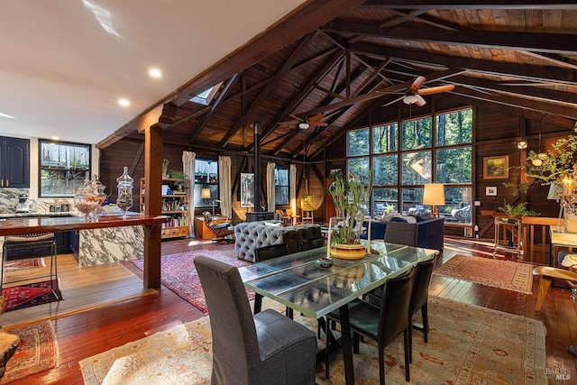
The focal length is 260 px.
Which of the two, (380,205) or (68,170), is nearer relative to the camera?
(68,170)

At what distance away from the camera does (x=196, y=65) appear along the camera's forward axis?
7.93 feet

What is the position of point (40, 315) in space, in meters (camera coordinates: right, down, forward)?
(-2.63, 1.30, 2.73)

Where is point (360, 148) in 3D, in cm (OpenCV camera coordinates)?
(279, -172, 1007)

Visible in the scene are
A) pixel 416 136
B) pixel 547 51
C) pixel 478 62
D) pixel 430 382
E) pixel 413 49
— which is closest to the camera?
pixel 430 382

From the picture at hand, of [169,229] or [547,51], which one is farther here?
[169,229]

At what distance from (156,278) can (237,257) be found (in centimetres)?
171

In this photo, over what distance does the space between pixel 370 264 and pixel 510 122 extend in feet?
24.4

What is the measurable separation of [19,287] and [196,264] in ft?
12.9

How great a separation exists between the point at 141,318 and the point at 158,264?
937mm

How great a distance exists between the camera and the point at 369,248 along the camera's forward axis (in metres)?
2.60

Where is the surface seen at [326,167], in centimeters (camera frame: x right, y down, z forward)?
(164, -108, 1103)

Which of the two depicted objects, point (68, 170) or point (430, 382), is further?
point (68, 170)

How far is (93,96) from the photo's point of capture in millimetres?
3227

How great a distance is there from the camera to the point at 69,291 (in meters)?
3.36

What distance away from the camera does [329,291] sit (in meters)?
1.60

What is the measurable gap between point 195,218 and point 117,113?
4295 mm

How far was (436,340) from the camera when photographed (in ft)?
7.55

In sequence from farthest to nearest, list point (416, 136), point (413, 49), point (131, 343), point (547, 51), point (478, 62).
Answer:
point (416, 136) → point (413, 49) → point (478, 62) → point (547, 51) → point (131, 343)

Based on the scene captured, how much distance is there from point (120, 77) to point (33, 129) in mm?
3813

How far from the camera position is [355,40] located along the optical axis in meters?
6.07

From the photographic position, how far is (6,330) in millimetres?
2385

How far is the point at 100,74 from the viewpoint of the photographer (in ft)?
8.59
